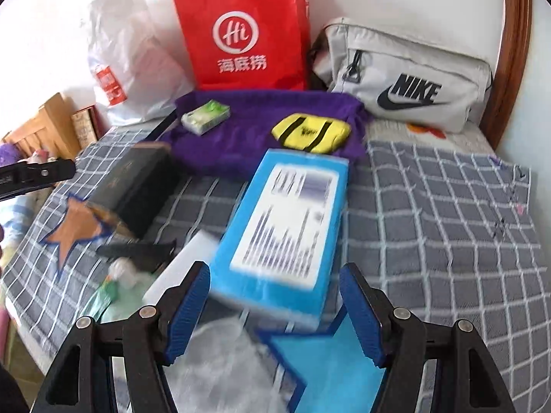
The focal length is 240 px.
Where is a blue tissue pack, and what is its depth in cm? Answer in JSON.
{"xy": [270, 264], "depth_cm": 17.0}
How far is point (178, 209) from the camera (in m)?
0.288
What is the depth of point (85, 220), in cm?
29.4
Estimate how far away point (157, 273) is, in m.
0.230
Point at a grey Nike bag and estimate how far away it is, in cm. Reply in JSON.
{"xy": [402, 78], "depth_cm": 30.9}
